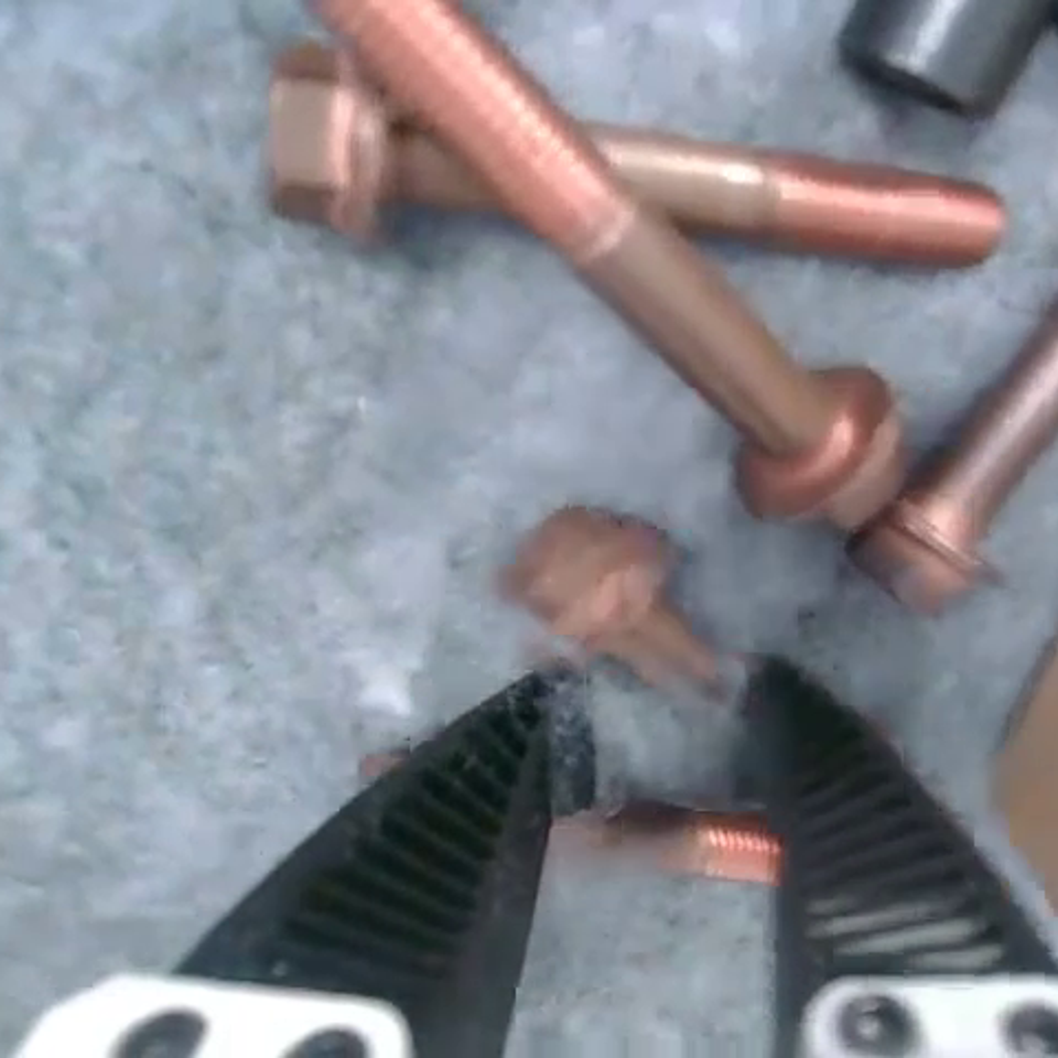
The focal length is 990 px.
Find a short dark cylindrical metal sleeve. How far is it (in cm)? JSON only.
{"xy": [953, 54], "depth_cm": 9.1}
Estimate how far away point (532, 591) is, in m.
0.109
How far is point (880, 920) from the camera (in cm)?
8.6
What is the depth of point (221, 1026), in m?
0.072
